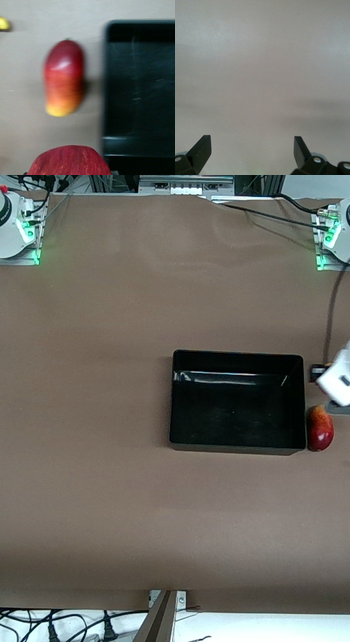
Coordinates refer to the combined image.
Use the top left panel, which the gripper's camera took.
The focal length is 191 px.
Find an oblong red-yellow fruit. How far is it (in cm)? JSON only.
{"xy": [64, 78], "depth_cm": 26.8}
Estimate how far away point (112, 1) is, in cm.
28.5
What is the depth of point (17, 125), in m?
0.359
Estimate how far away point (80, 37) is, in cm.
30.3
